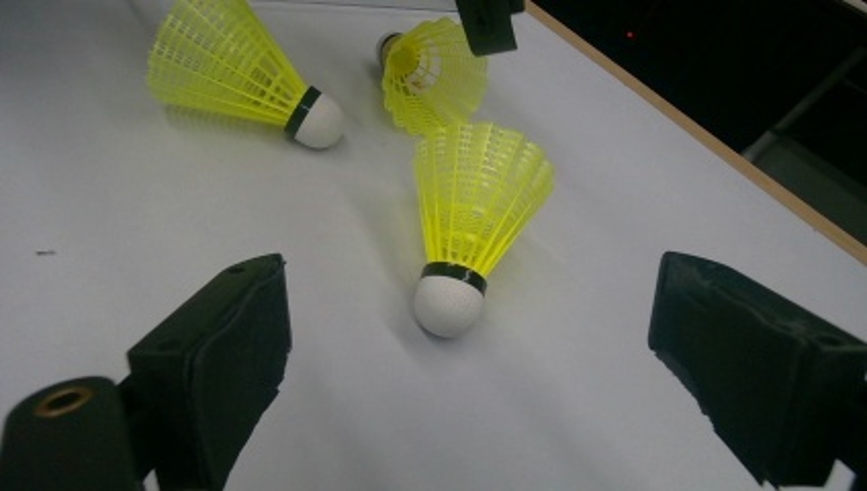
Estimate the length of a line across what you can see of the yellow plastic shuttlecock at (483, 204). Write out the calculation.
Real span ≈ 6.9 cm
Edges: (483, 123), (483, 295)
Span in the image = 295 - 123 = 172 px
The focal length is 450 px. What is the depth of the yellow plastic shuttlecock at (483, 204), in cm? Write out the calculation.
Depth = focal length * real span / span in the image = 450 * 6.9 / 172 = 18.1 cm
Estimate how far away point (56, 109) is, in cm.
19.4
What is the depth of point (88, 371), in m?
0.132
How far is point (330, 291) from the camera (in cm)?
17.6
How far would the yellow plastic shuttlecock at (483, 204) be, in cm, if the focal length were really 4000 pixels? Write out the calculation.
Depth = focal length * real span / span in the image = 4000 * 6.9 / 172 = 160.5 cm
